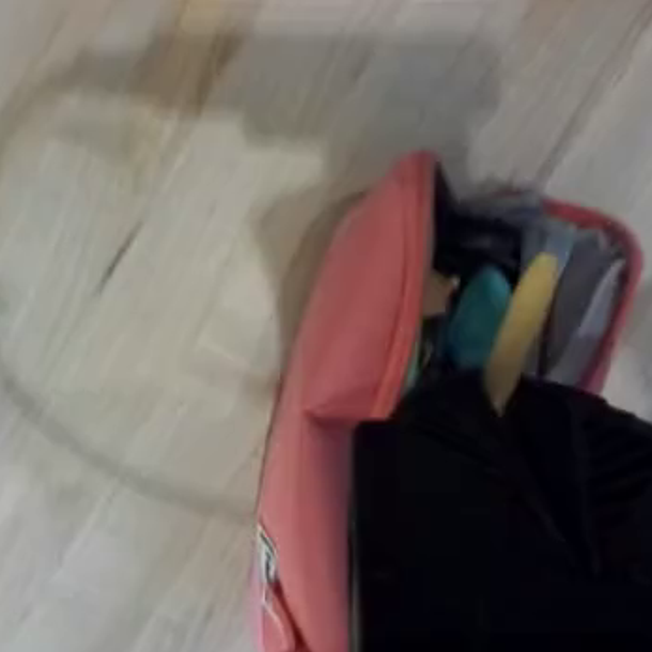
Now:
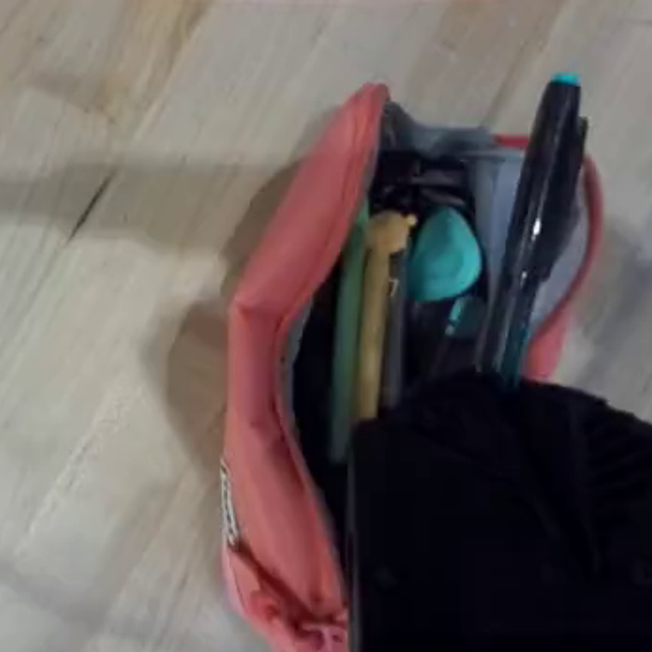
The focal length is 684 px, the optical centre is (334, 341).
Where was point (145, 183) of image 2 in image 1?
[175, 233]
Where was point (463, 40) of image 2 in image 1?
[527, 67]
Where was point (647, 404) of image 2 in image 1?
out of view
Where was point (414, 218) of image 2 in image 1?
[457, 280]
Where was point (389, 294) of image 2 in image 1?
[423, 357]
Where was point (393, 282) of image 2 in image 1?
[427, 347]
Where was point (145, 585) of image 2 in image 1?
[175, 618]
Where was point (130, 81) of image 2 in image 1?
[159, 126]
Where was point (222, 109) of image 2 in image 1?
[255, 154]
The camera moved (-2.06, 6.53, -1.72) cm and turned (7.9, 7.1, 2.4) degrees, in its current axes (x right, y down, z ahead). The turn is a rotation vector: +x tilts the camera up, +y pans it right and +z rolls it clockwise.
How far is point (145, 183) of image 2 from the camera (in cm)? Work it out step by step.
Same point in image 1: (175, 233)
Lens distortion: small
With the camera's turn undone = (175, 233) rotated by (-7.9, -7.1, -2.4) degrees = (82, 335)
Parallax in y = 335 - 183 = 152 px
Pixels from centre = 335 - 341 = -6 px
Depth = (focal length * move down - pixels from centre * move ahead) / parallax = (684 * 6.53 - (-6) * (-1.72)) / 152 = (4466.52 - 10.32) / 152 = 4456.2 / 152 = 29.3 cm
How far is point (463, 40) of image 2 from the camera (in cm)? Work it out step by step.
Same point in image 1: (527, 67)
Lens distortion: small
With the camera's turn undone = (527, 67) rotated by (-7.9, -7.1, -2.4) degrees = (423, 171)
Parallax in y = 171 - 40 = 131 px
Pixels from centre = 171 - 341 = -170 px
Depth = (focal length * move down - pixels from centre * move ahead) / parallax = (684 * 6.53 - (-170) * (-1.72)) / 131 = (4466.52 - 292.4) / 131 = 4174.12 / 131 = 31.9 cm
